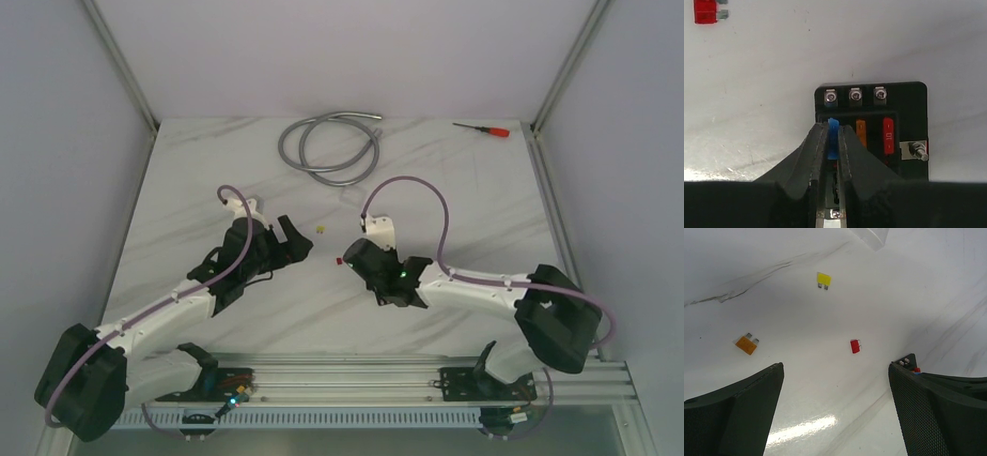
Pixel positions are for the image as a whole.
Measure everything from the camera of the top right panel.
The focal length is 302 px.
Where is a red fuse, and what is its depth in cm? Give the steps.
Pixel: (889, 134)
Endpoints: (888, 117), (888, 154)
Span in pixels = 154 - 117 = 37 px
Real span ≈ 2.1 cm
Depth = focal length × real span / span in pixels = 302 × 2.1 / 37 = 17.1 cm
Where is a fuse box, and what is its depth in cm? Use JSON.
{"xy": [904, 110], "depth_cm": 18.9}
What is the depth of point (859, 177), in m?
0.082
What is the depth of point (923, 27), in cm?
18.9
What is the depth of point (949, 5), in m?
0.188
